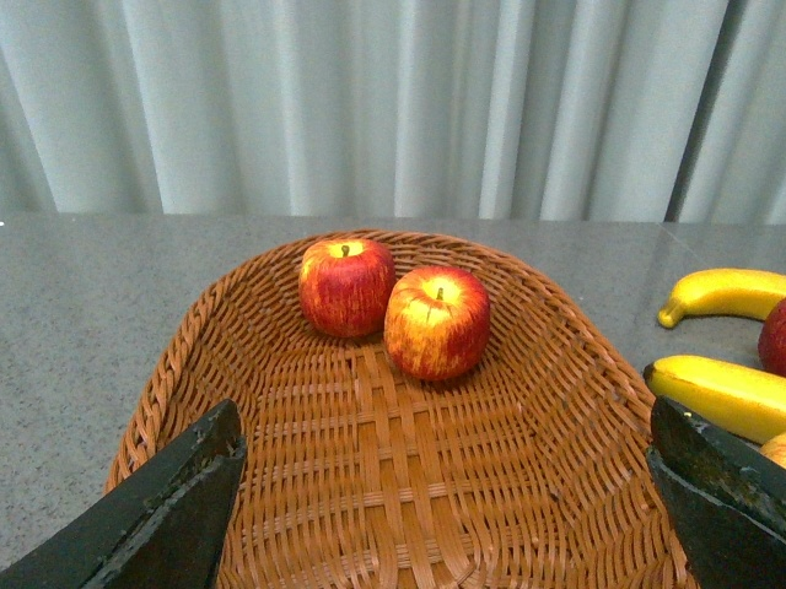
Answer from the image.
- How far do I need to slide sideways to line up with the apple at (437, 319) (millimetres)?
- Right 18 millimeters
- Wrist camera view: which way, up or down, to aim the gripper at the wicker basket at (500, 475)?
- Down
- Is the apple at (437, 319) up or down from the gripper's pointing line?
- Down
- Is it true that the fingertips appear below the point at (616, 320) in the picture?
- Yes
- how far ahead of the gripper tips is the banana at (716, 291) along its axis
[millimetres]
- 284 millimeters
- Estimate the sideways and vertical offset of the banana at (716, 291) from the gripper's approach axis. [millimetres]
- Right 267 millimeters, then down 129 millimeters
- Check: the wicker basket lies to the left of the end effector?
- No
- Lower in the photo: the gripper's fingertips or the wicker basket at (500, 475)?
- The wicker basket at (500, 475)
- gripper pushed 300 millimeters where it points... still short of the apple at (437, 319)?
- No
